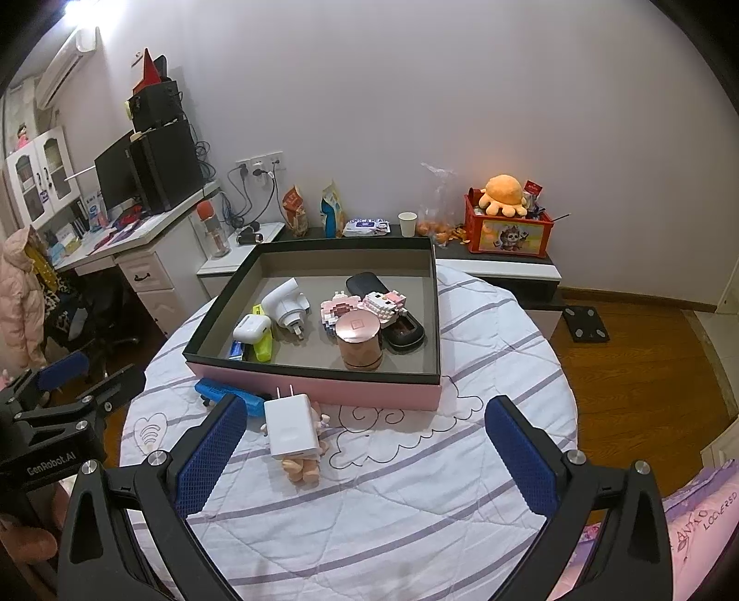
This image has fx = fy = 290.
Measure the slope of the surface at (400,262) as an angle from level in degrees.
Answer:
73
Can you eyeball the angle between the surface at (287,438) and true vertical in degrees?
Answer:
82
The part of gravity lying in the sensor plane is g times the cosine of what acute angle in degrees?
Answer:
41
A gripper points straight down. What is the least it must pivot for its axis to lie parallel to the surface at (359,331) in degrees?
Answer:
86
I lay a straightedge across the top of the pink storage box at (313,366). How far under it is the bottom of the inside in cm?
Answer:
5.3
